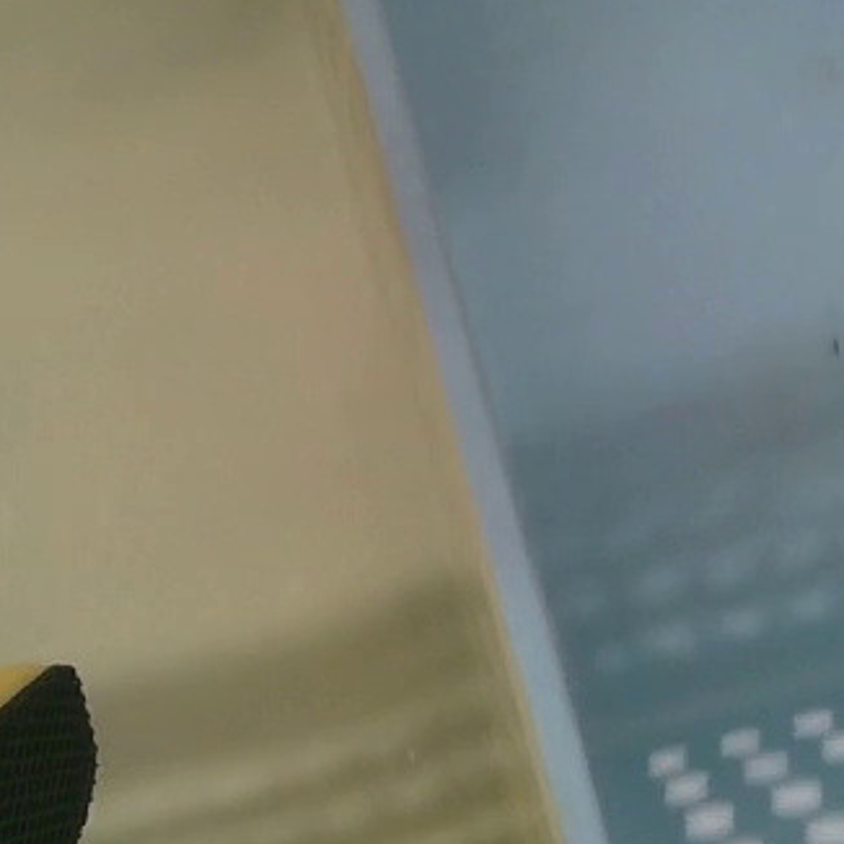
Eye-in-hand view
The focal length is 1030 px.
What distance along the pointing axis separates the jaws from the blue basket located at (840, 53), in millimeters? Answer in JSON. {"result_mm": 181}
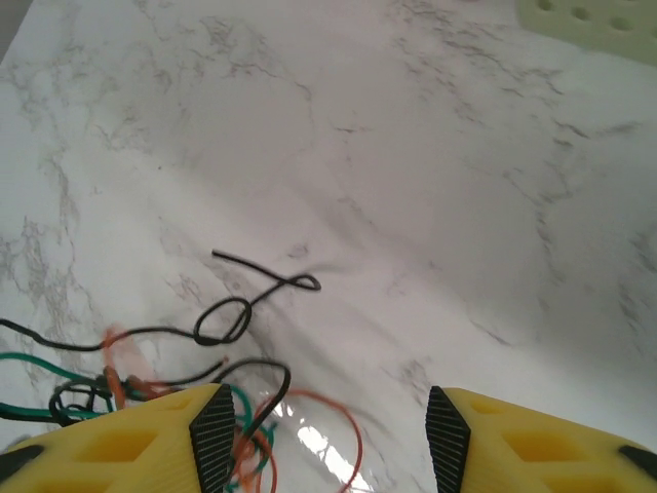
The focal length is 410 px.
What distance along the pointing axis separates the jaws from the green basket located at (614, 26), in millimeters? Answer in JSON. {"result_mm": 103}
